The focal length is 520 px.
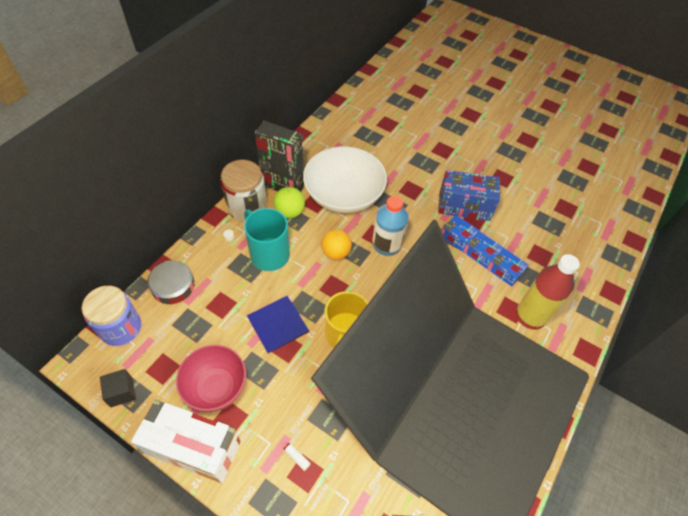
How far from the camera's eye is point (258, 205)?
1.100 m

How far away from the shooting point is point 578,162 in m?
1.271

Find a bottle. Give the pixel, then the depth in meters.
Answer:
[390, 227], 1.014 meters

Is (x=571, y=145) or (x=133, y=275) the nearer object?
(x=133, y=275)

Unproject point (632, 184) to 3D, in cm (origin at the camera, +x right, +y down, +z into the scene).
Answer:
(68.5, -17.4, 123.6)

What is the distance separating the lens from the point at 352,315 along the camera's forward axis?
1.010 meters

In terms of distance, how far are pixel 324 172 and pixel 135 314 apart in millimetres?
514

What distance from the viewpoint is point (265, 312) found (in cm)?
100.2

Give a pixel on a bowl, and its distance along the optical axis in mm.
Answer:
(211, 378), 930 mm

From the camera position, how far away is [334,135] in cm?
129.0

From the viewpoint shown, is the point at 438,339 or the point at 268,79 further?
the point at 268,79

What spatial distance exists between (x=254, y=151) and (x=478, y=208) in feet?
1.802

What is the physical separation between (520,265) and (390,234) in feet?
0.895

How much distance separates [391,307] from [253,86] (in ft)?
1.977

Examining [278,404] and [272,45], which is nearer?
[278,404]

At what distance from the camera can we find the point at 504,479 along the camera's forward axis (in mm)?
847

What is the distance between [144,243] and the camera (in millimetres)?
1076

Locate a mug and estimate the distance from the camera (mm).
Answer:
(267,230), 1080 mm

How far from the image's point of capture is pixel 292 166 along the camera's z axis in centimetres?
108.7

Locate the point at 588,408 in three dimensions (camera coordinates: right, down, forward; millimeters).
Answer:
(761, 468, 1629)
